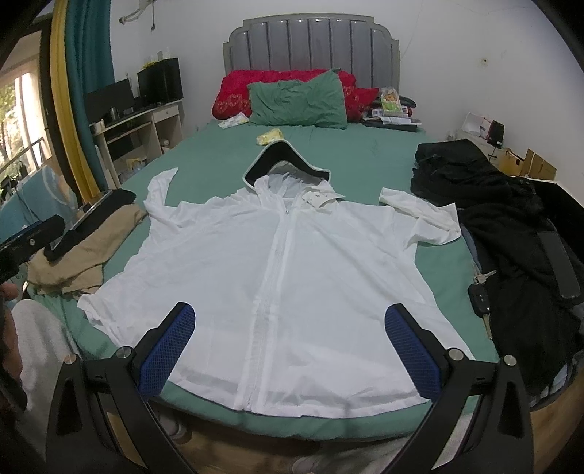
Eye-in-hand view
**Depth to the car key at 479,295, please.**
The car key at 479,295 is at a depth of 10.5 inches.

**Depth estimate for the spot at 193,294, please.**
By my estimate, the spot at 193,294 is 12.8 inches from the camera.

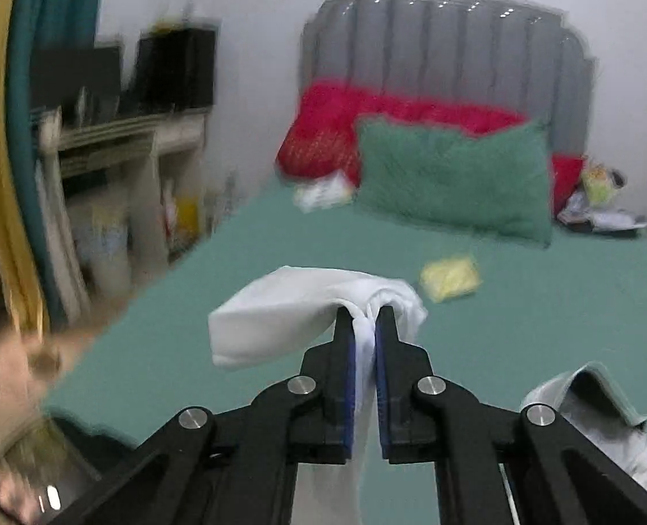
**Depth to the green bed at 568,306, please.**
The green bed at 568,306 is at a depth of 23.2 inches.

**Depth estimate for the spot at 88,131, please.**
By my estimate, the spot at 88,131 is 40.7 inches from the camera.

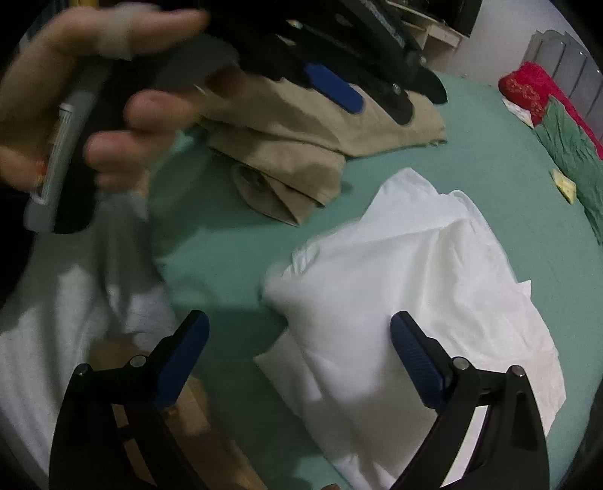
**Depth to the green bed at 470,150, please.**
The green bed at 470,150 is at a depth of 11.3 inches.

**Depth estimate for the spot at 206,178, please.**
By my estimate, the spot at 206,178 is 8.6 inches from the camera.

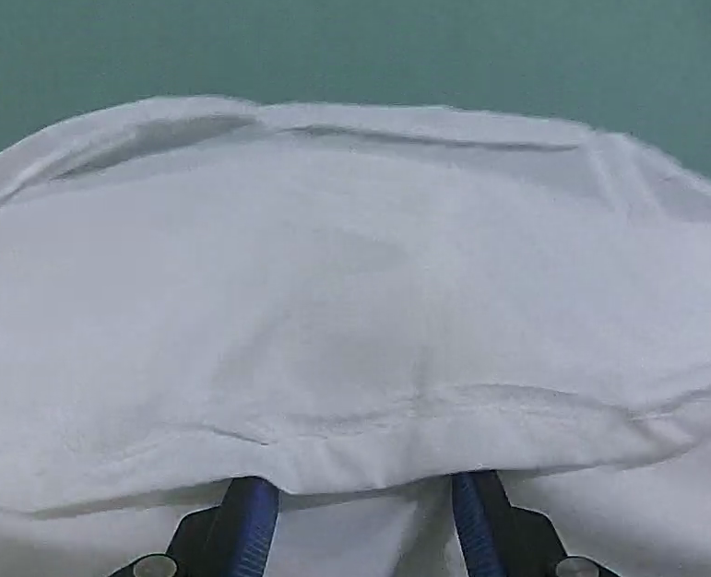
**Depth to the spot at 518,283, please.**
The spot at 518,283 is at a depth of 6.3 inches.

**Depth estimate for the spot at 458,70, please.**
By my estimate, the spot at 458,70 is 10.4 inches from the camera.

